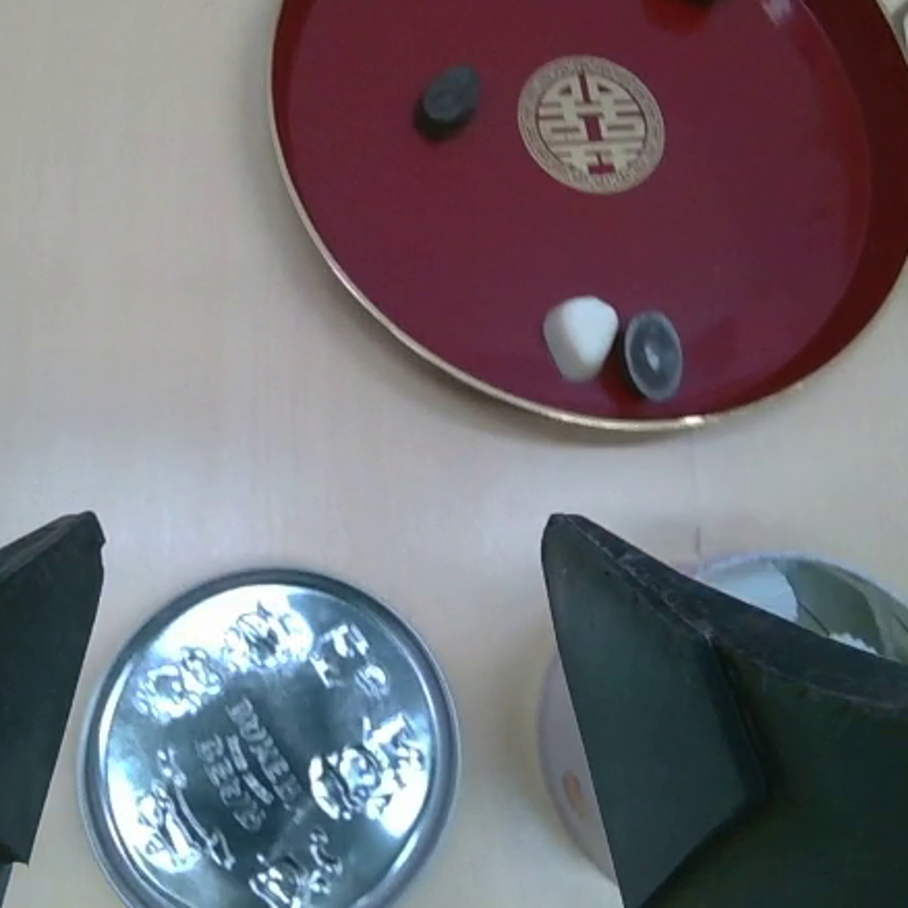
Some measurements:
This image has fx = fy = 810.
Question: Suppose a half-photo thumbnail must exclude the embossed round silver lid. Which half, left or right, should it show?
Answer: right

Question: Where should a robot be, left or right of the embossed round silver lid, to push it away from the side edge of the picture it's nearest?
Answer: left

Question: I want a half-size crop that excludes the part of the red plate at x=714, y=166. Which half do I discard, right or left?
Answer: right

